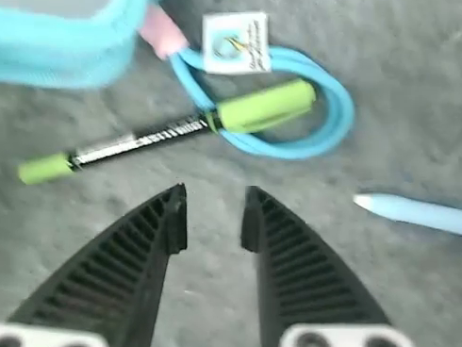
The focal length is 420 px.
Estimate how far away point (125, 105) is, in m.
0.204
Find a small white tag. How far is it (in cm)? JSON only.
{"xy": [234, 41], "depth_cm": 19.7}
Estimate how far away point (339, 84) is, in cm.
19.7
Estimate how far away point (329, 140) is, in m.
0.199
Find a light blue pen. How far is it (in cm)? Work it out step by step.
Location: (441, 216)
Edge pixels: (433, 228), (438, 204)
Size in the image = √((438 − 433)² + (228 − 204)²) = 25 px
True size ≈ 1.1 cm
Depth = focal length × true size / size in the image = 420 × 1.1 / 25 = 18.5 cm
